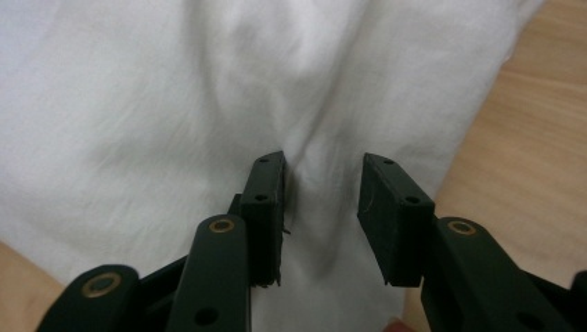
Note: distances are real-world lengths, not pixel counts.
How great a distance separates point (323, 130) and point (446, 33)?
0.241 feet

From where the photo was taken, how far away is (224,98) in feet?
0.467

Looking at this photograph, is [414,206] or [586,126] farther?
[586,126]

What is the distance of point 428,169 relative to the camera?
0.122 m

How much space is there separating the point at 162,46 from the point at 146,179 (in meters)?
0.075

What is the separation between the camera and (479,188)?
0.413ft

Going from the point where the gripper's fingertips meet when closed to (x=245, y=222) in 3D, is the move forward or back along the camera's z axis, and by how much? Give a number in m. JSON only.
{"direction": "back", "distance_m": 0.037}

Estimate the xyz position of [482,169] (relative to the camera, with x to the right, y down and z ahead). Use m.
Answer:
(0.081, 0.002, 0.128)

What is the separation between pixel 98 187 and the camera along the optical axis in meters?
0.137

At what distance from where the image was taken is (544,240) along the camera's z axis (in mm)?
115

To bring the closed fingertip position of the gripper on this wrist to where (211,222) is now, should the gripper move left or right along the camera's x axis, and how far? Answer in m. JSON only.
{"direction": "left", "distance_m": 0.028}

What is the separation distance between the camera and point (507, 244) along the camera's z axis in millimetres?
119

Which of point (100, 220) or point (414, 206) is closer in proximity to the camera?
point (414, 206)

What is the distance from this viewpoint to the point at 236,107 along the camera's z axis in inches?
5.50

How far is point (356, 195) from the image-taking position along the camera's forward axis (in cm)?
12.1

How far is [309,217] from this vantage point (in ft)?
0.384

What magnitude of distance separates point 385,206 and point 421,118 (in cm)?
6.1

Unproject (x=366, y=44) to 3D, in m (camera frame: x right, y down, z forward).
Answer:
(0.034, -0.057, 0.141)

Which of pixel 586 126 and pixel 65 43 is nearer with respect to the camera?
pixel 586 126

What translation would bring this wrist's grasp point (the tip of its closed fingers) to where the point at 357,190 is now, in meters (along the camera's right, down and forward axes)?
(0.017, 0.003, 0.009)

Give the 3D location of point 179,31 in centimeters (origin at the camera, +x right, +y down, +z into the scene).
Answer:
(-6.1, -7.2, 16.1)

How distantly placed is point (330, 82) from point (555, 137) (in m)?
0.098

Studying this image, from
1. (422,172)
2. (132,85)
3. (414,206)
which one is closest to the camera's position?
(414,206)

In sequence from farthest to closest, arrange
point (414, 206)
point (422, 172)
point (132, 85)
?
point (132, 85) > point (422, 172) > point (414, 206)

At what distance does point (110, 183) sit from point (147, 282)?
0.309ft

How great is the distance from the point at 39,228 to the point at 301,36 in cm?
15.2

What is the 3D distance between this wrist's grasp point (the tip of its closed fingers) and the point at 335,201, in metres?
0.012
